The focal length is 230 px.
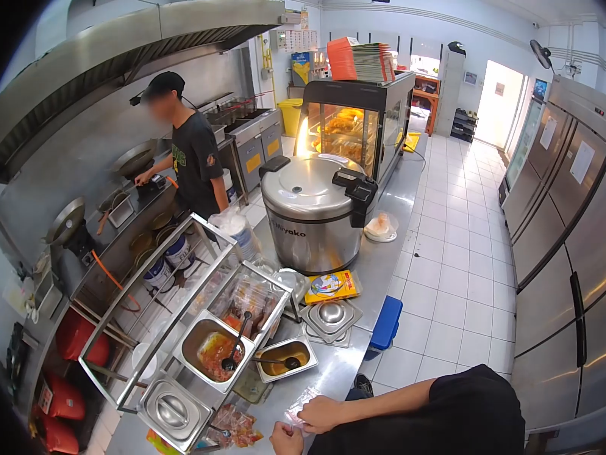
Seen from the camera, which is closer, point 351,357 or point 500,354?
point 351,357

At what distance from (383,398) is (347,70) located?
43.83 inches

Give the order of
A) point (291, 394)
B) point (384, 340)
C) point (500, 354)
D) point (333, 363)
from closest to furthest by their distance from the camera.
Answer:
point (291, 394)
point (333, 363)
point (384, 340)
point (500, 354)

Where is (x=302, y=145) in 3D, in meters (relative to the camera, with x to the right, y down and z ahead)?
(-0.009, -0.403, 1.097)

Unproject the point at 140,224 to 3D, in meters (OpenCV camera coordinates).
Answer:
(-1.786, -0.049, 2.094)

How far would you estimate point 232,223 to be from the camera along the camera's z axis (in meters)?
0.839

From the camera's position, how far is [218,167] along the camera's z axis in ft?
3.563

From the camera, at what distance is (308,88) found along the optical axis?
2.916 feet

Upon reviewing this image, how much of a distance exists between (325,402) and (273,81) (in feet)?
12.170

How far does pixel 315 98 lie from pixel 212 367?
1.064 meters

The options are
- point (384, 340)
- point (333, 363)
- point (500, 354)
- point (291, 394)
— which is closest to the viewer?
point (291, 394)

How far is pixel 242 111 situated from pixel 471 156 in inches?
157.63

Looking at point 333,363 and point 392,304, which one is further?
point 392,304

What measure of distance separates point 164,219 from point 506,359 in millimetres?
3437

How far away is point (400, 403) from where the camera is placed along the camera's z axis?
0.362m

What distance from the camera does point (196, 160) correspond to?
3.299 ft

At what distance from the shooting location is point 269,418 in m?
0.545

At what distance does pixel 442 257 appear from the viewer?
1.912 meters

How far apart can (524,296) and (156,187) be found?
10.425 feet

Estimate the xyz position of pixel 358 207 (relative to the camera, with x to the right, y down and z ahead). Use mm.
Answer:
(173, -61, 705)

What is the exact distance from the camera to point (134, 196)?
164.0 centimetres

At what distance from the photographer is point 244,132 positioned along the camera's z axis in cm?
224.9
